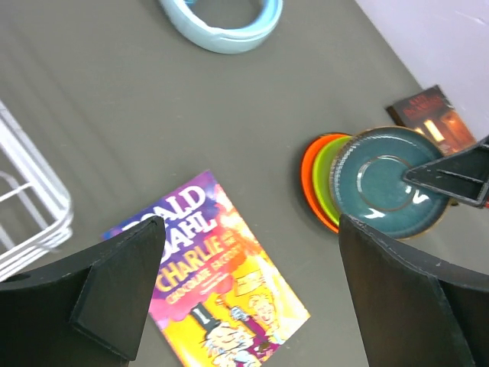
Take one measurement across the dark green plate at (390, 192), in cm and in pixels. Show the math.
Real size ~ 13.7 cm
Opposite edges: (339, 154), (446, 205)
Size in the image = sqrt((446 - 339)**2 + (205 - 154)**2) = 119 px
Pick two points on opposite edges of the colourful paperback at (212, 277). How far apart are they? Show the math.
Real size ~ 12.9 cm
Opposite edges: (153, 319), (260, 245)
Size in the image = sqrt((260 - 153)**2 + (319 - 245)**2) = 130 px
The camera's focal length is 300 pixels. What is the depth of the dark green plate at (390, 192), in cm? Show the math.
Distance = focal length * real size / size in the image = 300 * 13.7 / 119 = 34.5 cm
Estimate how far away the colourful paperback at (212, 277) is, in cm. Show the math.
Distance = focal length * real size / size in the image = 300 * 12.9 / 130 = 29.8 cm
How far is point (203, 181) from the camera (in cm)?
33.1
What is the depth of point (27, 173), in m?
0.301
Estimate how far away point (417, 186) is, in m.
0.355
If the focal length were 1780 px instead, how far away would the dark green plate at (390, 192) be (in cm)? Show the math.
Distance = focal length * real size / size in the image = 1780 * 13.7 / 119 = 204.9 cm
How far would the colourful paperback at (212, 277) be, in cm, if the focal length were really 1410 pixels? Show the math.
Distance = focal length * real size / size in the image = 1410 * 12.9 / 130 = 139.9 cm
